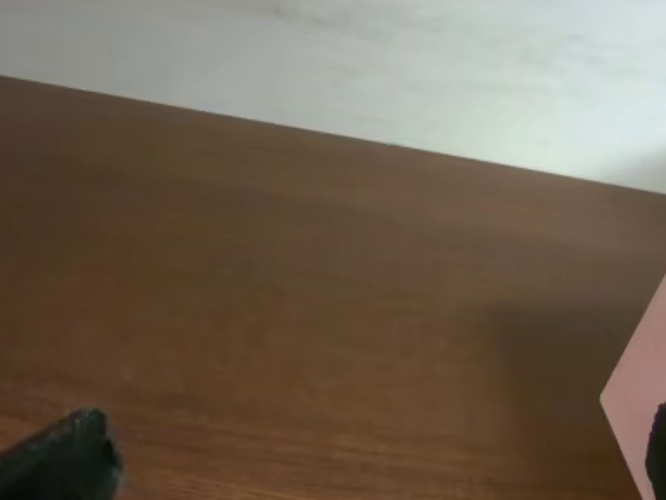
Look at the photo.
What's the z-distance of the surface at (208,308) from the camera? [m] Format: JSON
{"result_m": 0.372}

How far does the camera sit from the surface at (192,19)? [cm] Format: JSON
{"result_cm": 59.0}

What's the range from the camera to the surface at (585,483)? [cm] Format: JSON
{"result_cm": 28.5}

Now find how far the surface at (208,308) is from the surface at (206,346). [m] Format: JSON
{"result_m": 0.035}

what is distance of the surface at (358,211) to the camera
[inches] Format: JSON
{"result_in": 19.4}

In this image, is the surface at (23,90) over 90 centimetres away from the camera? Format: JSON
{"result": false}

